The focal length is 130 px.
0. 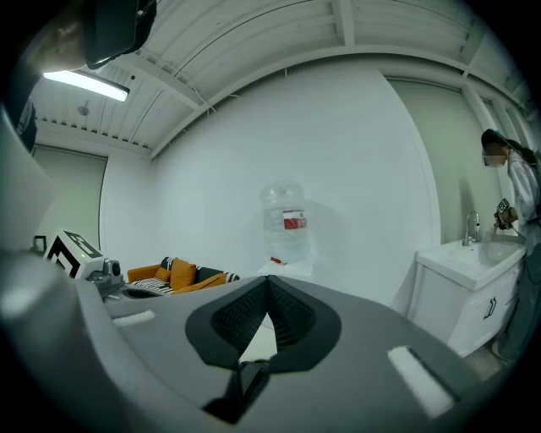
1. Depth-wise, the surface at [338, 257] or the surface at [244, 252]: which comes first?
The surface at [338, 257]
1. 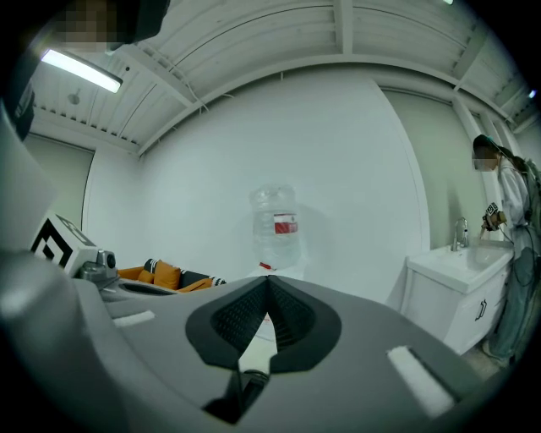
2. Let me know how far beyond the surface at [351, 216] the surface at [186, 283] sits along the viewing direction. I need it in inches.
14.1 in
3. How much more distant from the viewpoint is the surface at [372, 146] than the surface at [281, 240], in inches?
4.3 in
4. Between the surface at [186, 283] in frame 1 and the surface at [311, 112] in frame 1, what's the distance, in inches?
81.2 in
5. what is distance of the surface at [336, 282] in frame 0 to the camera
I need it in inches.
30.7 in
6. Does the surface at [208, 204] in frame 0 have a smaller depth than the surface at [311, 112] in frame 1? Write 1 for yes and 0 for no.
0
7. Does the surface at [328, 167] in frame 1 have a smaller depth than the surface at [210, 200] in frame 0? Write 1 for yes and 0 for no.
1
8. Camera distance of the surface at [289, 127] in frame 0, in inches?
38.8 in
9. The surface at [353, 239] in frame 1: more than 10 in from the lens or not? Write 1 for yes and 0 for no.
1
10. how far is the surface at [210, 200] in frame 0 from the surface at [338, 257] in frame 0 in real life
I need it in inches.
52.5 in
